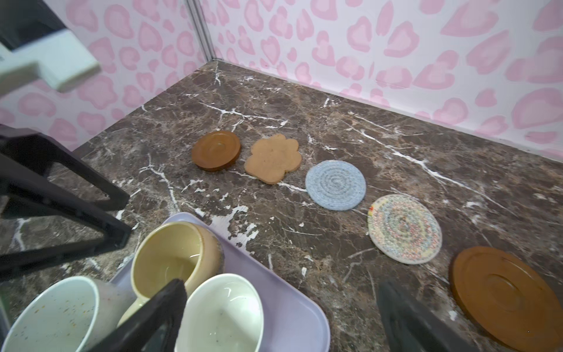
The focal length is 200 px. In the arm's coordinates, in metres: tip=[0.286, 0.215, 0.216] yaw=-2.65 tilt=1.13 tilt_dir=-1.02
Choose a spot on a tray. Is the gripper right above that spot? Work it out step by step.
Tray: pixel (296, 323)
Where the gripper would land: (295, 320)
Gap right in the image ≈ 0.000 m
Gap up in the image ≈ -0.004 m
Image right, in the arm's axes = (cos(yaw), sin(yaw)) = (cos(-2.65), sin(-2.65)) = (-0.882, -0.472)
Image up, in the arm's axes = (-sin(yaw), cos(yaw)) = (0.472, -0.882)
Move = gap right · image right + gap up · image up = 0.000 · (-0.882, -0.472) + (-0.004) · (0.472, -0.882) = (-0.002, 0.004) m
New position = tip + move = (0.286, 0.215) + (-0.002, 0.004) = (0.284, 0.219) m
Length of the move = √((-0.002)² + 0.004²) = 0.004 m
Lined up (within 0.02 m)? 0.004 < 0.02, so yes
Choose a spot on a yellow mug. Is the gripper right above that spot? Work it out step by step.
Yellow mug: pixel (180, 251)
Where the gripper would land: (295, 320)
Gap right in the image ≈ -0.158 m
Gap up in the image ≈ 0.076 m
Image right, in the arm's axes = (cos(yaw), sin(yaw)) = (cos(-2.65), sin(-2.65)) = (-0.882, -0.472)
Image up, in the arm's axes = (-sin(yaw), cos(yaw)) = (0.472, -0.882)
Move = gap right · image right + gap up · image up = -0.158 · (-0.882, -0.472) + 0.076 · (0.472, -0.882) = (0.175, 0.008) m
New position = tip + move = (0.286, 0.215) + (0.175, 0.008) = (0.461, 0.223) m
Length of the move = √(0.175² + 0.008²) = 0.175 m
Lined up (within 0.02 m)? 0.175 ≥ 0.02, so no
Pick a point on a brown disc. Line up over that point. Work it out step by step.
Brown disc: pixel (215, 150)
Where the gripper would land: (295, 320)
Gap right in the image ≈ -0.162 m
Gap up in the image ≈ 0.295 m
Image right, in the arm's axes = (cos(yaw), sin(yaw)) = (cos(-2.65), sin(-2.65)) = (-0.882, -0.472)
Image up, in the arm's axes = (-sin(yaw), cos(yaw)) = (0.472, -0.882)
Move = gap right · image right + gap up · image up = -0.162 · (-0.882, -0.472) + 0.295 · (0.472, -0.882) = (0.282, -0.184) m
New position = tip + move = (0.286, 0.215) + (0.282, -0.184) = (0.568, 0.031) m
Length of the move = √(0.282² + (-0.184)²) = 0.337 m
Lined up before the move (within 0.02 m)? 0.337 ≥ 0.02, so no
